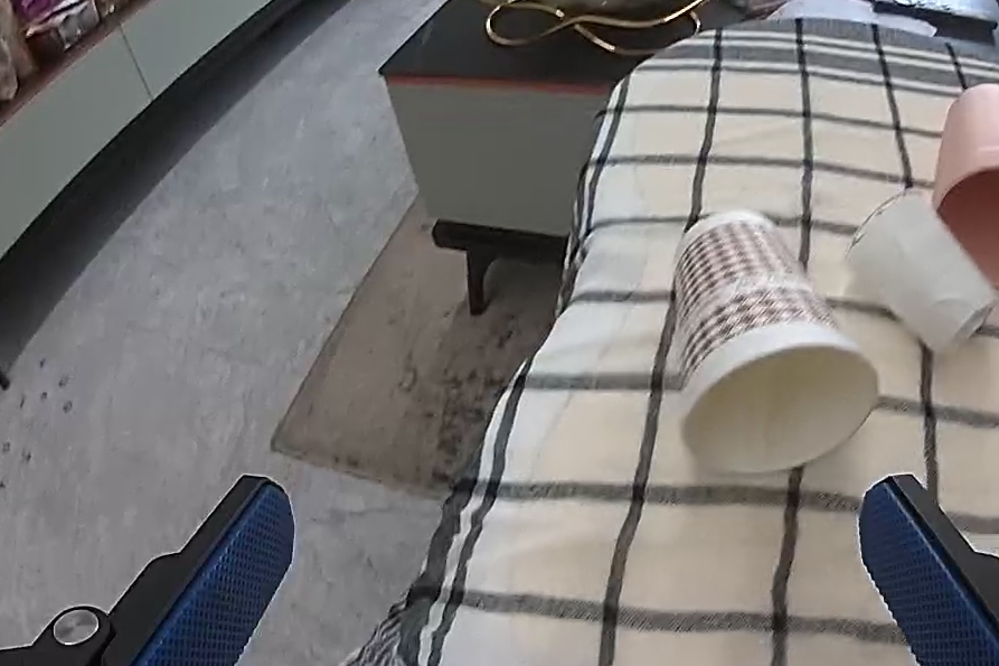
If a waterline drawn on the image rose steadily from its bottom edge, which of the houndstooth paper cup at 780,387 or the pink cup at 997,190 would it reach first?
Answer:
the houndstooth paper cup
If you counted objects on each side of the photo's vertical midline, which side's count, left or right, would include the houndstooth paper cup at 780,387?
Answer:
right
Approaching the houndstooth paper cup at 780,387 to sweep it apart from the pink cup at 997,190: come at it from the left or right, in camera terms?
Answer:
right
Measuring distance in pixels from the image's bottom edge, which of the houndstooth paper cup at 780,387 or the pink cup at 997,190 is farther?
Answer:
the pink cup
